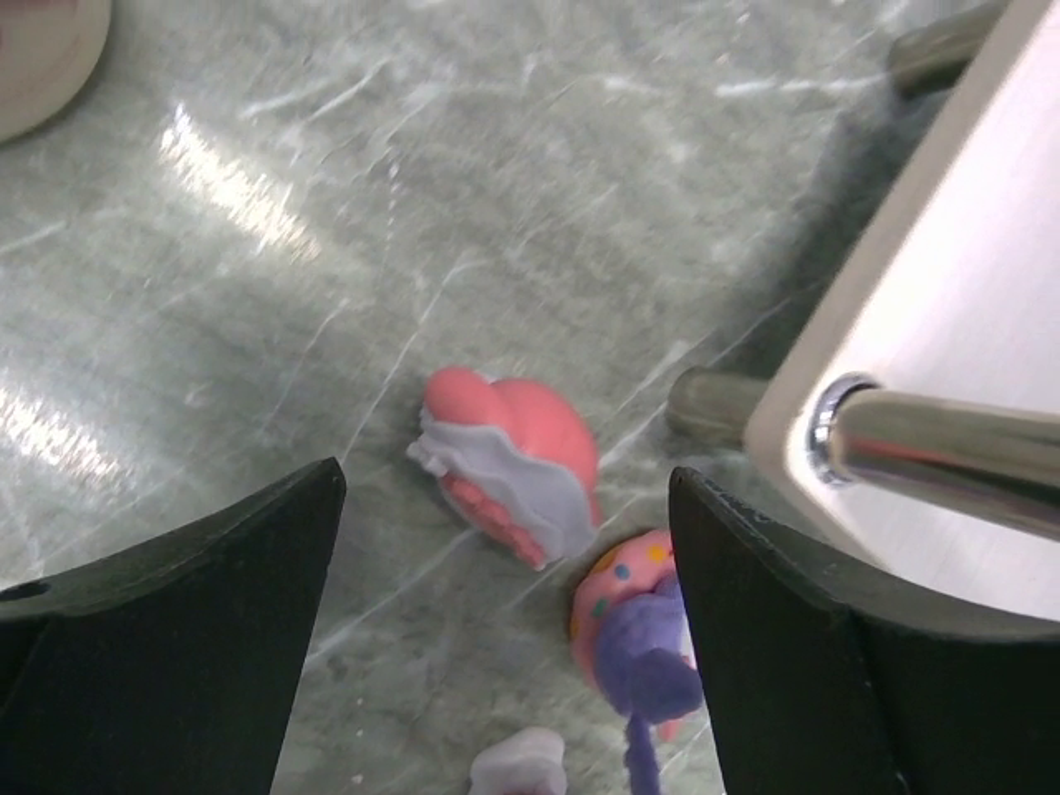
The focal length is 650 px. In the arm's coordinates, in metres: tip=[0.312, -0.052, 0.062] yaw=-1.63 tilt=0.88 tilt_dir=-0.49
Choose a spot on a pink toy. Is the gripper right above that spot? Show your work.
Pink toy: at (505, 446)
Spot straight below the gripper: (502, 478)
Gap right in the image ≈ -0.003 m
Gap up in the image ≈ 0.010 m
Image right, in the arm's axes = (cos(yaw), sin(yaw)) = (cos(-1.63), sin(-1.63)) = (-0.059, -0.998)
Image up, in the arm's axes = (-sin(yaw), cos(yaw)) = (0.998, -0.059)
Move = gap right × image right + gap up × image up = -0.003 × (-0.059, -0.998) + 0.010 × (0.998, -0.059) = (0.010, 0.002) m
Target = tip + move = (0.312, -0.052) + (0.010, 0.002) = (0.322, -0.050) m
Distance to move = √(0.010² + 0.002²) = 0.010 m
Lined up (within 0.02 m)? 0.010 < 0.02, so yes
